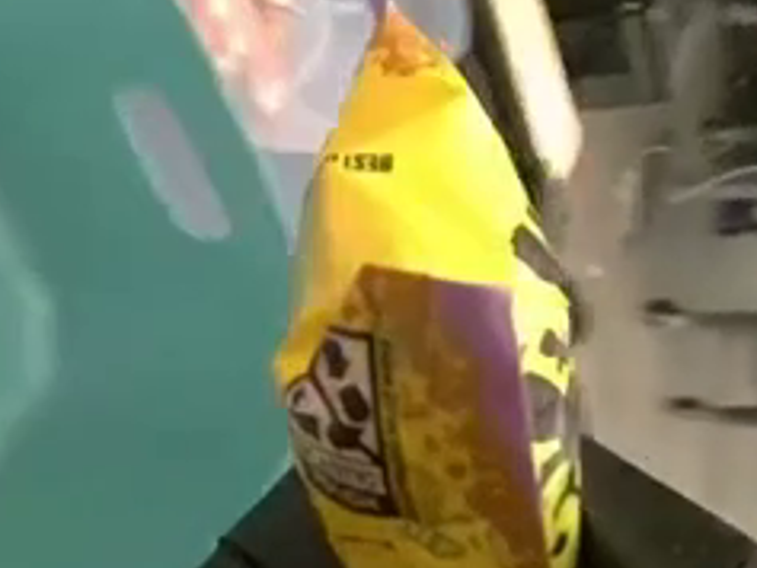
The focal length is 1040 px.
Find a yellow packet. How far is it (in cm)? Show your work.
Location: (420, 362)
Endpoints: (292, 437), (572, 420)
Span in the image = √((572 - 292)² + (437 - 420)²) = 281 px
Actual span ≈ 2.0 cm
Depth = focal length · actual span / span in the image = 1040 · 2.0 / 281 = 7.4 cm
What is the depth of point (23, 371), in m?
0.39
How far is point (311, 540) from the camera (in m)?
0.07
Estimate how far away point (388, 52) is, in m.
0.09
